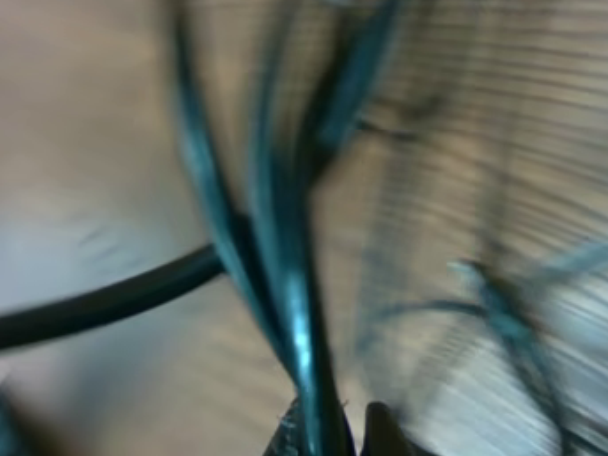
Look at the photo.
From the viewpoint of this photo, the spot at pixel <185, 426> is 41.6 centimeters away.
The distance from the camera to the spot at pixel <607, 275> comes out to 23.6 centimeters.
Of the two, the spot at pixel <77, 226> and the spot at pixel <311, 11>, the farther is the spot at pixel <77, 226>.
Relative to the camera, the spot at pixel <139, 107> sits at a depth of 45.9 centimeters.
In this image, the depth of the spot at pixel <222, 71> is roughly 39.8 centimeters.
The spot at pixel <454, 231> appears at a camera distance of 28.3 centimeters.
